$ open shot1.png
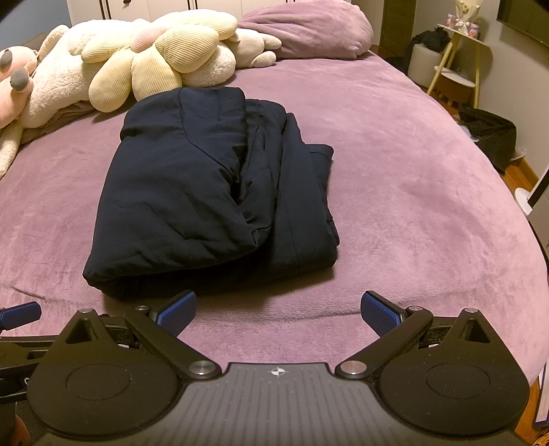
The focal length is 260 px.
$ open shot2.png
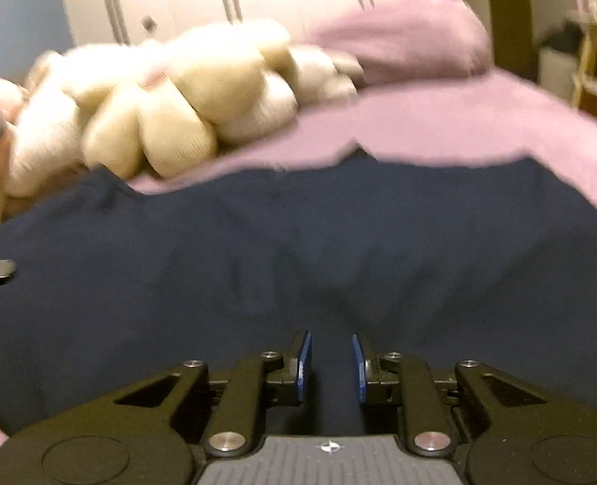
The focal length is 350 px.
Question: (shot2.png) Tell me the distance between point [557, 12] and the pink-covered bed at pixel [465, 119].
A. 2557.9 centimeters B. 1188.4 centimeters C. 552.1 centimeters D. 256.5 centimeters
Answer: D

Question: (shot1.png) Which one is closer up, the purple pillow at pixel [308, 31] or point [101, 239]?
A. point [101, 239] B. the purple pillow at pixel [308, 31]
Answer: A

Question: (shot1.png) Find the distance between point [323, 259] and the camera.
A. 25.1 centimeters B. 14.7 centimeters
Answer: A

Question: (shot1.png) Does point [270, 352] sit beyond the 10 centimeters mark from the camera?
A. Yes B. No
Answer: A

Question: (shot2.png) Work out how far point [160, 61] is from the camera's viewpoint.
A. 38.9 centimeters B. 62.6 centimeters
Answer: B

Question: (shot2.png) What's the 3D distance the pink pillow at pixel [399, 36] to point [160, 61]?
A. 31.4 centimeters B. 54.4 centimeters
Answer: B

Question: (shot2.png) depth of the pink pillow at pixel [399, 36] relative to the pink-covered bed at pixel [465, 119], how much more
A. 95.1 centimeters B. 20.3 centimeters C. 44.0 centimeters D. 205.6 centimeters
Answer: B

